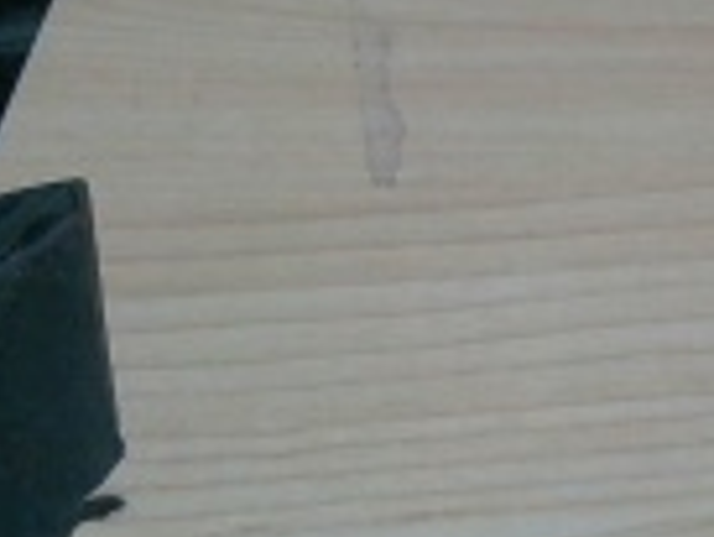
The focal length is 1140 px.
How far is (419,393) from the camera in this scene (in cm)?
18.8

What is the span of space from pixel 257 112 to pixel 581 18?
0.094 meters

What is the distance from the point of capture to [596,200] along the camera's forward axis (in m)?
0.230

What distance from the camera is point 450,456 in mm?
177

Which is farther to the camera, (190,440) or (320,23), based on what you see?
(320,23)

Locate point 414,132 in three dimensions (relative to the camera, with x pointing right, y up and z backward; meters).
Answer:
(0.013, 0.030, -0.254)

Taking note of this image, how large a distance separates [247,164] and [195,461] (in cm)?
8.4

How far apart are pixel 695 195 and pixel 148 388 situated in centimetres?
11.5

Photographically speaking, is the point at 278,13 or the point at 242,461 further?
the point at 278,13

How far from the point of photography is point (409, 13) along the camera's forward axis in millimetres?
302

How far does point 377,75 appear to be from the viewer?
0.901 feet

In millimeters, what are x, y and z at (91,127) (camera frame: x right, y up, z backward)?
(-57, 31, -260)

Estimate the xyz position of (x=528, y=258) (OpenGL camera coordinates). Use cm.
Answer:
(3.3, 0.2, -21.6)

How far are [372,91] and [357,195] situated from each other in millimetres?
43

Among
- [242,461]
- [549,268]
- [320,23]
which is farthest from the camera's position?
[320,23]

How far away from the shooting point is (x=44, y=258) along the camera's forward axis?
3.29 inches

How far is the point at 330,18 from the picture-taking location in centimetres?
30.1

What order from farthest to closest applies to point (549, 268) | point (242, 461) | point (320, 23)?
point (320, 23)
point (549, 268)
point (242, 461)

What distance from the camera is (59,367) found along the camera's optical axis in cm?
8.6

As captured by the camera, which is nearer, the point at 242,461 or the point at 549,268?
the point at 242,461

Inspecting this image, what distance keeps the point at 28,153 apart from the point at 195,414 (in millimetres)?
93

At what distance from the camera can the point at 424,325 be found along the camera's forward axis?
202mm

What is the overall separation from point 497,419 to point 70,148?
121 mm
